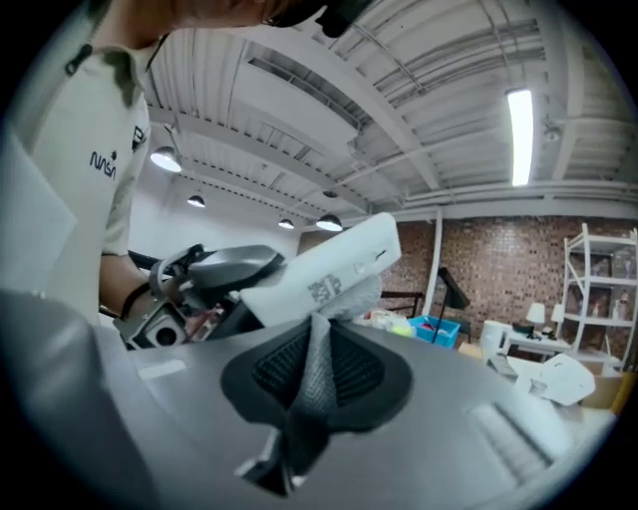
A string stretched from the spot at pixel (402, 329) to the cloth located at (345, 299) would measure 78.3 centimetres.
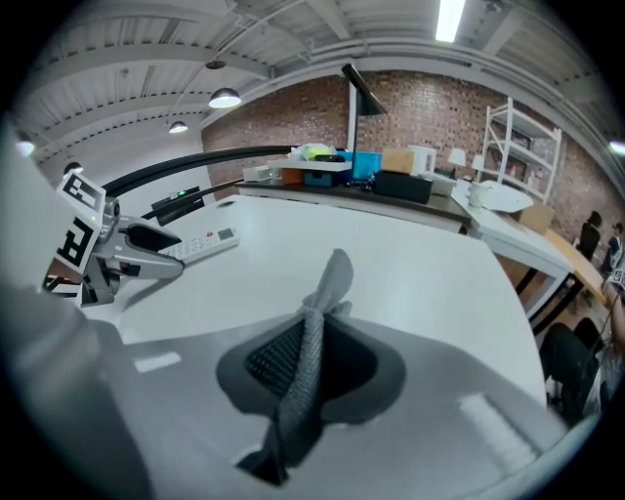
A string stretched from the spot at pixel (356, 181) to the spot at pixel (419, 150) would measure 52.9 centimetres.
